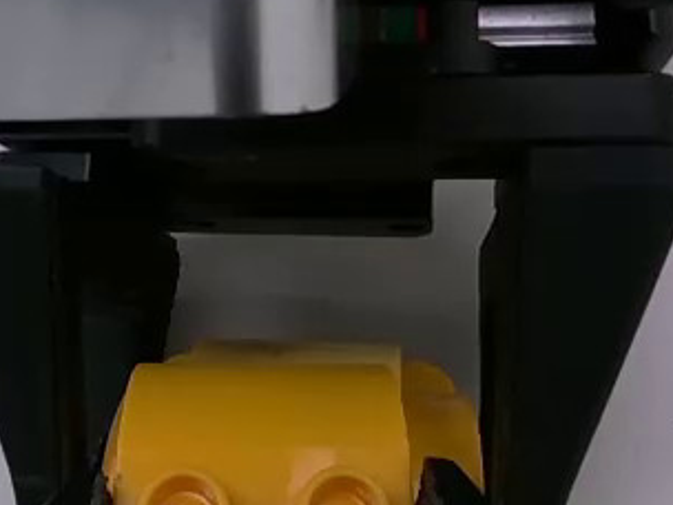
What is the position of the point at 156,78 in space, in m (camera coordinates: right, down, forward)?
(-0.013, -0.012, 0.060)

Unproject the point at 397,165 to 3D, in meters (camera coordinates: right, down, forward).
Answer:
(0.008, -0.011, 0.112)

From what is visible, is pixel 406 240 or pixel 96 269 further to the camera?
pixel 406 240

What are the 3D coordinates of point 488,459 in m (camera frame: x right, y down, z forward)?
(0.020, 0.028, 0.120)

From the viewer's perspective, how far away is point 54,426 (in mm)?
121

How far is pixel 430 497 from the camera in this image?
0.085 metres

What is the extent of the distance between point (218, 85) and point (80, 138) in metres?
0.061

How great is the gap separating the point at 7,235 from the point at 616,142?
0.256 feet

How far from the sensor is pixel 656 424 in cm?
16.4

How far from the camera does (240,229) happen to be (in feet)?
0.508

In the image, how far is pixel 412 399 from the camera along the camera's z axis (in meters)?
0.117

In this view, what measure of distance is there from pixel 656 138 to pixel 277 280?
0.096 m

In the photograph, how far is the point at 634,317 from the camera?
108 millimetres

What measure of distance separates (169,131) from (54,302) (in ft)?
0.094

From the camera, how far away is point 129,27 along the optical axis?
0.194ft

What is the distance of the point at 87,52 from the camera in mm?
60

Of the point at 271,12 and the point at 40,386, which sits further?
the point at 40,386

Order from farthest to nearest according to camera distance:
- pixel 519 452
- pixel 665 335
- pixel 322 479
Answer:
pixel 665 335 → pixel 519 452 → pixel 322 479

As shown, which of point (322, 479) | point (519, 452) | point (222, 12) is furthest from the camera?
point (519, 452)

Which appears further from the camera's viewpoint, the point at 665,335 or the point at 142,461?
the point at 665,335

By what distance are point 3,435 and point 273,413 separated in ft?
0.160

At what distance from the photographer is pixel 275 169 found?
0.116 metres
